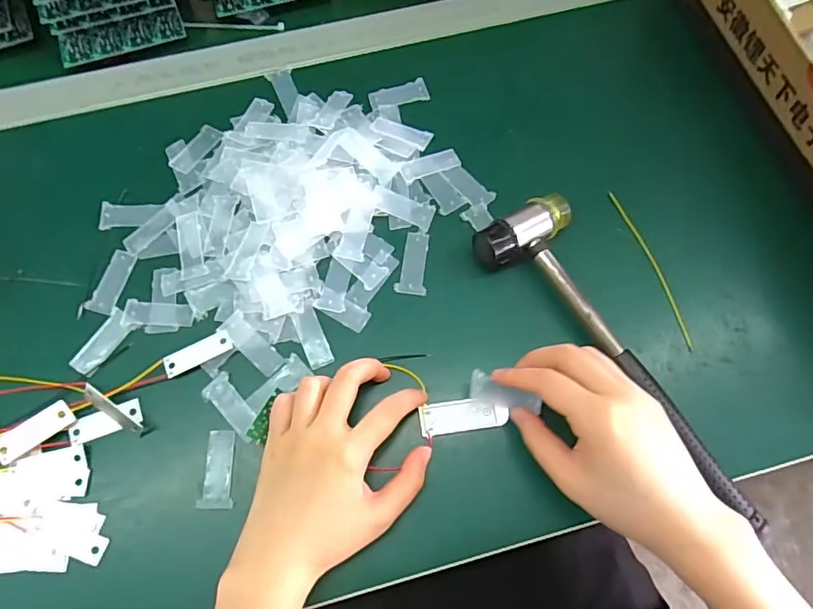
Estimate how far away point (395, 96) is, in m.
0.422
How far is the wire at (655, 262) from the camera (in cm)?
37.5
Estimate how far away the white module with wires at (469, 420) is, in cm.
34.2
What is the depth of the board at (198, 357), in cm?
35.3
